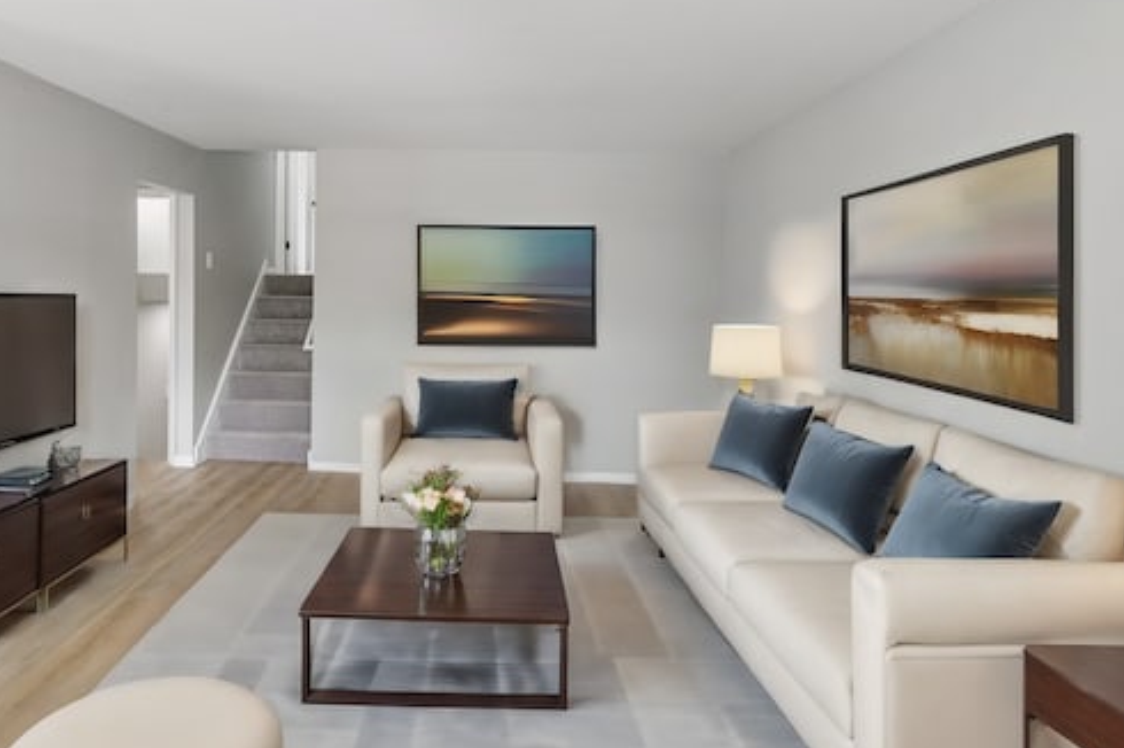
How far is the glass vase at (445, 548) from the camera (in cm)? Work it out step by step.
Opposite edges: (442, 527), (442, 579)
Actual size: about 18.7 cm
Size in the image = 579 - 527 = 52 px
Focal length: about 770 px
Depth = focal length * actual size / size in the image = 770 * 18.7 / 52 = 276.9 cm
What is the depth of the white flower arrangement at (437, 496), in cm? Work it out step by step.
Opposite edges: (400, 496), (475, 496)
Actual size: about 27.0 cm
Size in the image = 475 - 400 = 75 px
Depth = focal length * actual size / size in the image = 770 * 27.0 / 75 = 277.2 cm
